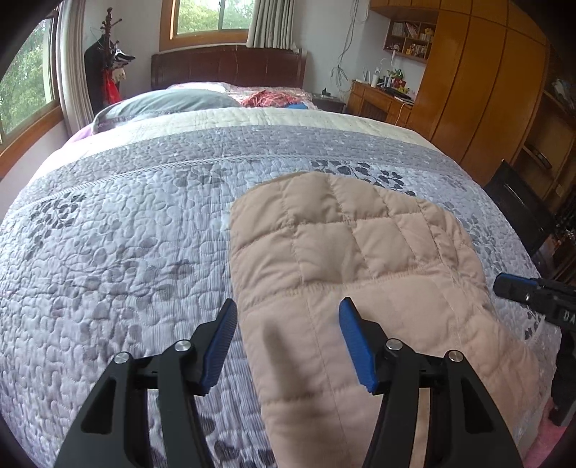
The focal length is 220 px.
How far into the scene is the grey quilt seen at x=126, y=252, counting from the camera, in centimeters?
20.4cm.

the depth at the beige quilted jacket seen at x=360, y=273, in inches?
5.4in.

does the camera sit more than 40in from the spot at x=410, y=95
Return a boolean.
True

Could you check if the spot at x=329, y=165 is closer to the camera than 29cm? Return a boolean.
False

